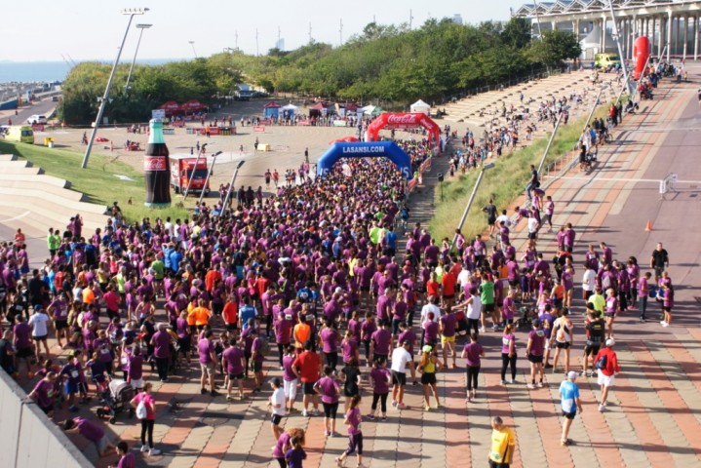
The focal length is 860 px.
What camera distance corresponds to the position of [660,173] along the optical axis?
31.6m

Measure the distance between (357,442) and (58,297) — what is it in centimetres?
740

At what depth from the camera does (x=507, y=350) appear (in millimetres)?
13648

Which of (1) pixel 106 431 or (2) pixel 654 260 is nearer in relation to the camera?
(1) pixel 106 431

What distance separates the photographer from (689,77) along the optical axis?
211 feet

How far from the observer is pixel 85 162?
47.4 meters

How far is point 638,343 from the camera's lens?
15695 mm

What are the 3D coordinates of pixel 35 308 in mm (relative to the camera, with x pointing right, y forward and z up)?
(-5640, 15328, -1336)

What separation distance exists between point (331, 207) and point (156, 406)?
13630 millimetres

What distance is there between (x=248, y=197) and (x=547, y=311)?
22197 mm

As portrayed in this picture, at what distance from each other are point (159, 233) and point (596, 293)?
37.4ft

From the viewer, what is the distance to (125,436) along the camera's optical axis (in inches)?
485

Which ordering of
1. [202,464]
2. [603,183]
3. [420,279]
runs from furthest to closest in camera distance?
[603,183] > [420,279] > [202,464]

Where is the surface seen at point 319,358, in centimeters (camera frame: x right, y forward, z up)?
(-48, 1305, -190)

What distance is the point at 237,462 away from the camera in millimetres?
11625

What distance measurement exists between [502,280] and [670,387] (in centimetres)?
466

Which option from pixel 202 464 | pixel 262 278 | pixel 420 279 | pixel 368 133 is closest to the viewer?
pixel 202 464

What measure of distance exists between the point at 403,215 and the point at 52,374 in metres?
17.5

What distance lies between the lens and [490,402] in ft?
43.7

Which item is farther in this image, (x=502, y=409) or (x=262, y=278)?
(x=262, y=278)

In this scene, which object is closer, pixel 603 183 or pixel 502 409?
pixel 502 409

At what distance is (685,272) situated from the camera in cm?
2038

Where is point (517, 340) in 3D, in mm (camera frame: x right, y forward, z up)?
(3129, 16062, -2003)
